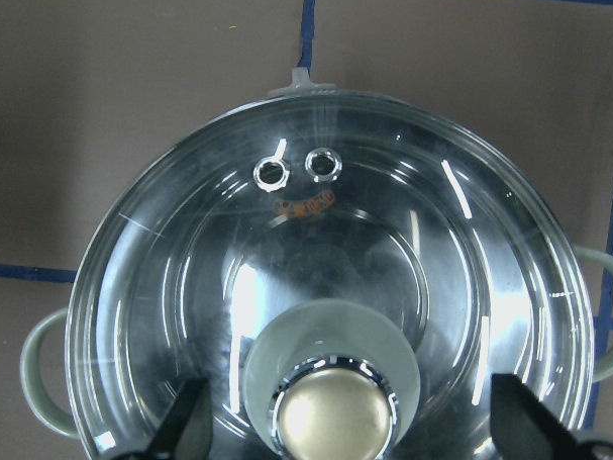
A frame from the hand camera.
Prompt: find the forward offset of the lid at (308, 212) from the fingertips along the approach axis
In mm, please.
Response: 109

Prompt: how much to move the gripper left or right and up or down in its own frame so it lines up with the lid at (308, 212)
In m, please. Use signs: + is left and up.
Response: [0.015, 0.051]

